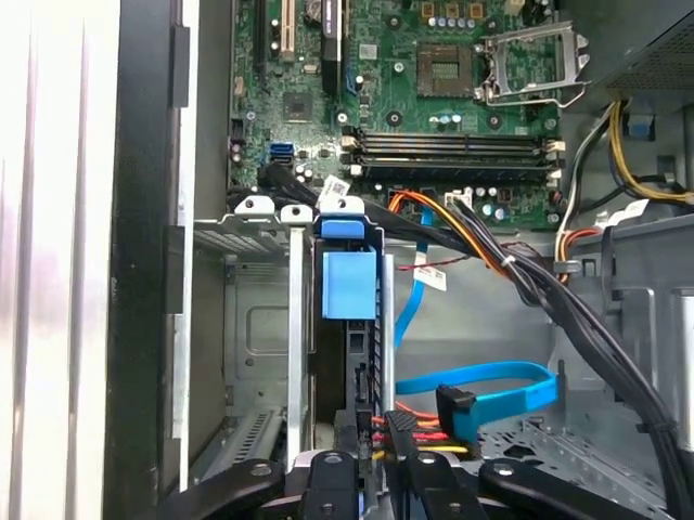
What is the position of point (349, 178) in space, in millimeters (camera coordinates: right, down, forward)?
(3, -64, 311)

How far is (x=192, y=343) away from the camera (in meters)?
0.234

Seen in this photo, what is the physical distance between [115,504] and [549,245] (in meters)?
0.307

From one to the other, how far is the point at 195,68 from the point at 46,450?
0.987 feet

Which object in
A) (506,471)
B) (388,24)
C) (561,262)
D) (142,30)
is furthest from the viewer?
(388,24)

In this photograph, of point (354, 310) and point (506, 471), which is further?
point (354, 310)

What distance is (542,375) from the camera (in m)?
0.167

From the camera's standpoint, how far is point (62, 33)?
33.0 centimetres

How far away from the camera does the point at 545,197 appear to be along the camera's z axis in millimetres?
319

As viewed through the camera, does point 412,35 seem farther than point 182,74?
Yes

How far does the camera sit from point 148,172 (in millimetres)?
151

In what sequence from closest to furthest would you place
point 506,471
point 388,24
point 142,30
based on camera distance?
point 506,471
point 142,30
point 388,24

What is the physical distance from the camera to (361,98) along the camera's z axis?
0.315 metres

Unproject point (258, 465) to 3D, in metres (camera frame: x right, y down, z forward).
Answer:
(-0.021, 0.049, 0.105)

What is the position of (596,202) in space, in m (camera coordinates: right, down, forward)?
(0.194, -0.050, 0.328)

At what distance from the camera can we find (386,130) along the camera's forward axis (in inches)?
12.44

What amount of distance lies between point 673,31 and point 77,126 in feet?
1.297

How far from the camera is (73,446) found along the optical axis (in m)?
0.309

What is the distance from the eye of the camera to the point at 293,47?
30.2 centimetres

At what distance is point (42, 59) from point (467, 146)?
33.1 cm

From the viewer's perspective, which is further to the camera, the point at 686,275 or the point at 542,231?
the point at 542,231

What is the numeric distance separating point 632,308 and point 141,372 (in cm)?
25.9

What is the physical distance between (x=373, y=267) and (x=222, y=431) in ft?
0.610
